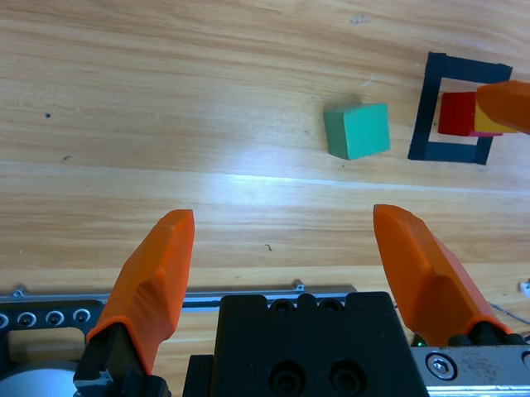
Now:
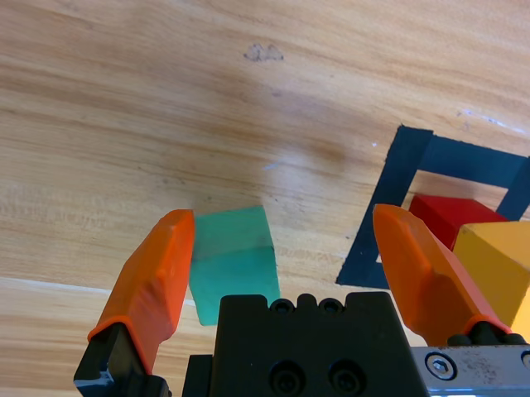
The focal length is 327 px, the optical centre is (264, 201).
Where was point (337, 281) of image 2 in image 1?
[408, 157]
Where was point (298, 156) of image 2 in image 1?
[380, 75]
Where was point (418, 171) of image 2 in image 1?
[442, 78]
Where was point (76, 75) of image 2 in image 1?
[270, 39]
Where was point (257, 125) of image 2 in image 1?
[359, 59]
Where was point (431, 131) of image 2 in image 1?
[445, 54]
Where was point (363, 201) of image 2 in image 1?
[416, 100]
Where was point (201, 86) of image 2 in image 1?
[331, 40]
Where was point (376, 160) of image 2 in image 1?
[420, 74]
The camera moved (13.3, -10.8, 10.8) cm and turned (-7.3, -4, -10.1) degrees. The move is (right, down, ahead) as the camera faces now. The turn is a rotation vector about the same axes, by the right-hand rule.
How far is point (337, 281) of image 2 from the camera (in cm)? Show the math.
Same point in image 1: (408, 157)
Lens distortion: small
Corrected for the turn = (408, 157) rotated by (7.3, 4, 10.1) degrees = (449, 141)
Disparity in y = 141 − 281 = -140 px
Pixels from centre = 141 − 201 = -60 px
Depth = (focal length × move down − pixels from centre × move ahead) / disparity = (327 × (-10.8) − (-60) × 10.8) / (-140) = (-3531.6 − (-648)) / (-140) = -2883.6 / (-140) = 20.6 cm
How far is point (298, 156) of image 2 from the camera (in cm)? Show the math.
Same point in image 1: (380, 75)
Lens distortion: small
Corrected for the turn = (380, 75) rotated by (7.3, 4, 10.1) degrees = (440, 47)
Disparity in x = 440 − 298 = 142 px
Pixels from centre = 440 − 264 = 176 px
Depth = (focal length × move right − pixels from centre × move ahead) / disparity = (327 × 13.3 − 176 × 10.8) / 142 = (4349.1 − 1900.8) / 142 = 2448.3 / 142 = 17.2 cm
